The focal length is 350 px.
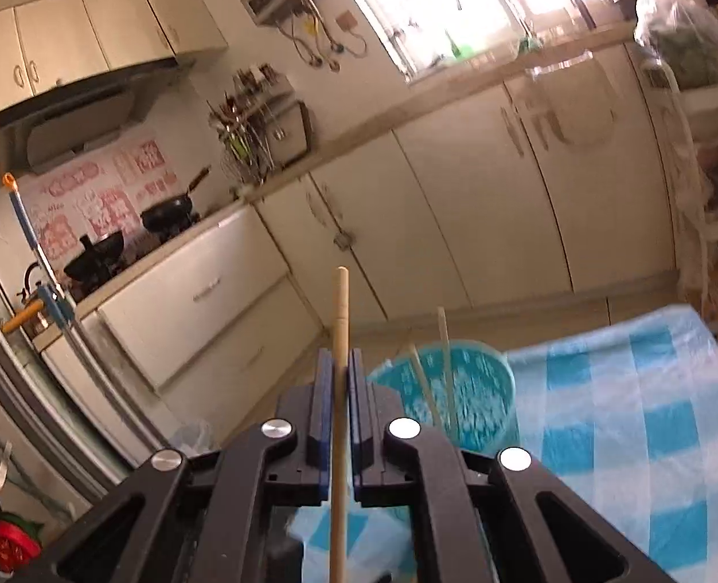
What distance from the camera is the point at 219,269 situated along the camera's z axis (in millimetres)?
1229

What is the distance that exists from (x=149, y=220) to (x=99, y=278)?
0.36m

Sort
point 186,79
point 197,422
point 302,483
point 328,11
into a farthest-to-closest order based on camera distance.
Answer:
point 186,79
point 328,11
point 197,422
point 302,483

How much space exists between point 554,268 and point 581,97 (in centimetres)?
53.7

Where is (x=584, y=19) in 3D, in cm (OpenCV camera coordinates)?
(82.4, -94.3, 76.6)

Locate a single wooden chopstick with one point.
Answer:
(339, 315)

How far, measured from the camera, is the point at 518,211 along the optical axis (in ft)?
3.02

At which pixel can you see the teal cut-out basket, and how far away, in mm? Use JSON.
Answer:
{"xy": [461, 394], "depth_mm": 272}

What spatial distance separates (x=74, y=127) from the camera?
1042 millimetres

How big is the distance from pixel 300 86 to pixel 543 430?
1761 mm

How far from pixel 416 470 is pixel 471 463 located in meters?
0.02

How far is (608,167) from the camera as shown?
2.325 feet

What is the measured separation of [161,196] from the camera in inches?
63.81

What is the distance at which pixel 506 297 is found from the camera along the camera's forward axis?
110.8 cm

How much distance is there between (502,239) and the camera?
994 millimetres

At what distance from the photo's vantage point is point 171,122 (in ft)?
5.44

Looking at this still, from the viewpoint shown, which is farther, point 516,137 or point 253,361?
point 253,361

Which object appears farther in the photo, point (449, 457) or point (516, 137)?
point (516, 137)

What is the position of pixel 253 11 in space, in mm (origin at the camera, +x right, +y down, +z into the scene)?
(-482, -1317, 1213)
